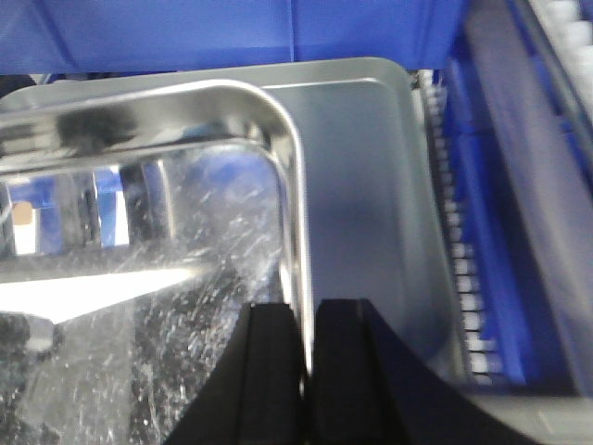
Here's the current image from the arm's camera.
The estimated depth of point (x=100, y=222) from the camera is 26.3 cm.
Seen from the camera, point (x=389, y=145) lies at a depth of 31.2 cm.
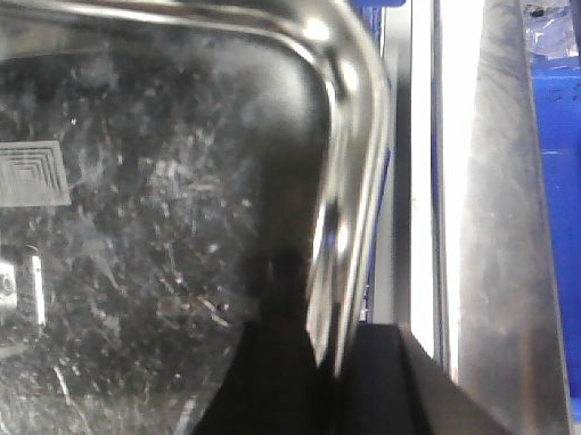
The estimated depth of point (x=109, y=344) from the camera is 15.0 cm.
Seen from the camera, point (x=27, y=273) lies at a depth of 15.3 cm.
